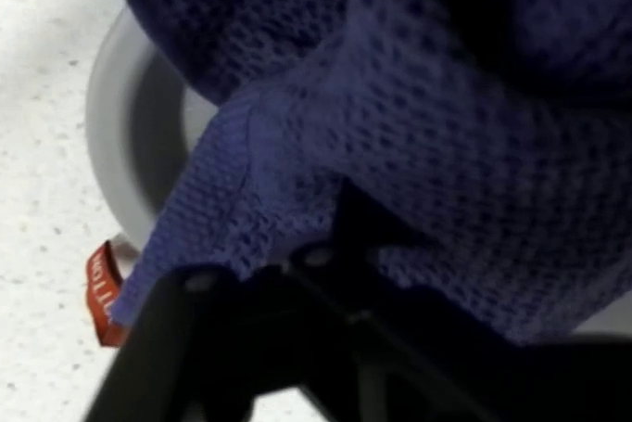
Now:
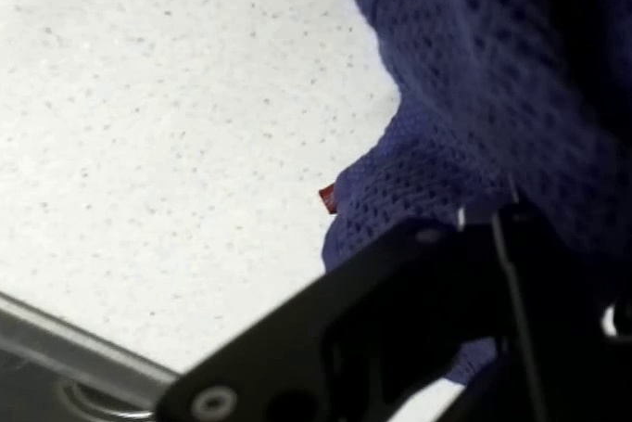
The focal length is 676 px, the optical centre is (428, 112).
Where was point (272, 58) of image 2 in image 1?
[15, 334]
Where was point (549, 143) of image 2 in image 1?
moved
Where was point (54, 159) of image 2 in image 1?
out of view
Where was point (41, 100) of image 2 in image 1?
out of view
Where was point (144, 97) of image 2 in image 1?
out of view
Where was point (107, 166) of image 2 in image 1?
out of view
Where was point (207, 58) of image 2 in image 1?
out of view
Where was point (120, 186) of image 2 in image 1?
out of view
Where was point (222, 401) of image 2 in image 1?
on the gripper
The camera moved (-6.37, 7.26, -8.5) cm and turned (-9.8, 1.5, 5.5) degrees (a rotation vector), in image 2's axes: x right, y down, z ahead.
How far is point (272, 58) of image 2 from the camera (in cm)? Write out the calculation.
Match in image 1: (15, 334)
Lens distortion: small
Without the rotation = (15, 334) rotated by (9.8, -1.5, -5.5) degrees = (27, 252)
Disparity in x = 27 - 272 = -245 px
Pixels from centre = 27 - 428 = -401 px
Depth = (focal length · move right - pixels from centre · move ahead) / disparity = (676 · (-6.37) - (-401) · (-8.5)) / (-245) = (-4306.12 - 3408.5) / (-245) = -7714.62 / (-245) = 31.5 cm
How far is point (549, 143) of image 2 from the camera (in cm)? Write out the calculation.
Match in image 1: it moved, so can't triangulate
Depth by eye ≈ 11.8 cm
